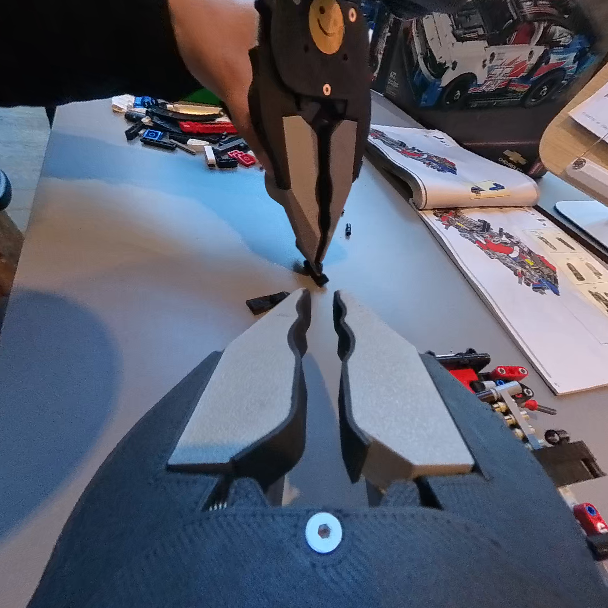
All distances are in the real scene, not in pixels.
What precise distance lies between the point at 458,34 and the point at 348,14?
50.0 centimetres

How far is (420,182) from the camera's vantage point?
362mm

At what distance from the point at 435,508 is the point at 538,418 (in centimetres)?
20.6

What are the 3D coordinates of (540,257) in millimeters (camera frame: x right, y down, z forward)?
(268, -51, 332)

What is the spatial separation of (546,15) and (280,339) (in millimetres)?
617

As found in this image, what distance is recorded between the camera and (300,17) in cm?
17.6

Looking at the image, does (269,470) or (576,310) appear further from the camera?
(576,310)

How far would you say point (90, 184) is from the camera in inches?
12.57

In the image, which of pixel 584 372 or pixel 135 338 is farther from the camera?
pixel 584 372

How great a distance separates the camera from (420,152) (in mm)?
466

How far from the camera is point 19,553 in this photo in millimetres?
130

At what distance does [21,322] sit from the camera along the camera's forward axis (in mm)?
206

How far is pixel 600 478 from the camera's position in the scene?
174 mm

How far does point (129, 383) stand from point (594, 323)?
39.2 centimetres

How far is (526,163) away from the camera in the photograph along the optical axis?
1.578ft

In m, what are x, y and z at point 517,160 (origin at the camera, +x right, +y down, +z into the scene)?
(0.348, -0.232, 0.491)

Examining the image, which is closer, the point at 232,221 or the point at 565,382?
the point at 565,382

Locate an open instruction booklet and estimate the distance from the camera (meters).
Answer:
(509, 274), 0.304 meters
